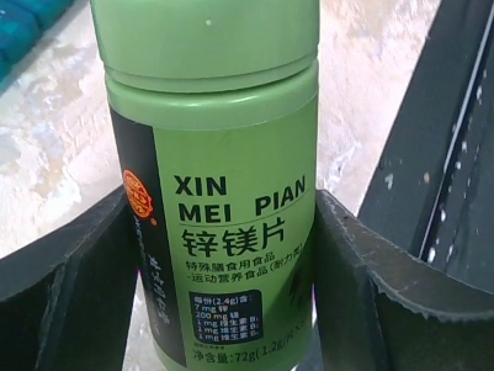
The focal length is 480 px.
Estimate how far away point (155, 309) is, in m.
0.124
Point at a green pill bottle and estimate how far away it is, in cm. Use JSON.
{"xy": [208, 42], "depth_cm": 8.6}
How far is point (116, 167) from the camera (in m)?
0.256
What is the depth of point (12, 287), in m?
0.075
